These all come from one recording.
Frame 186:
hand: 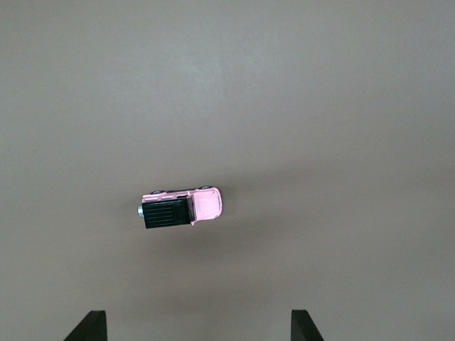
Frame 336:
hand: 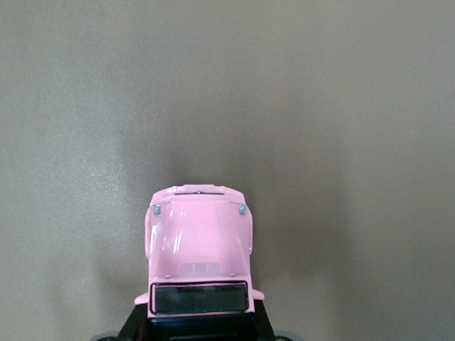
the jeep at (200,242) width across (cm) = 5.0
